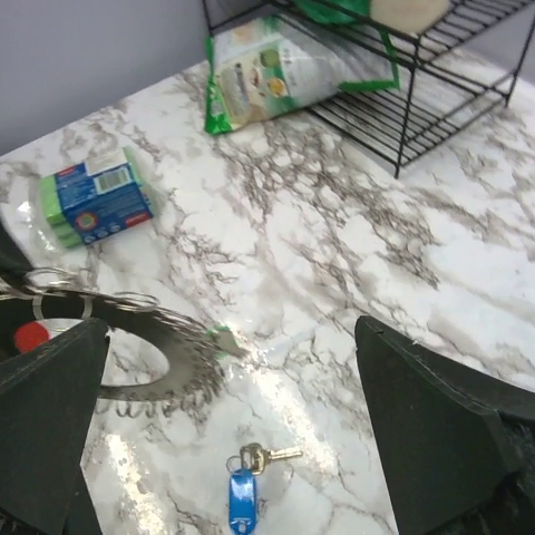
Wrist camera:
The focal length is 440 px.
Fingertips: closer than 10 centimeters to the blue key @ <244, 487>?
=> no
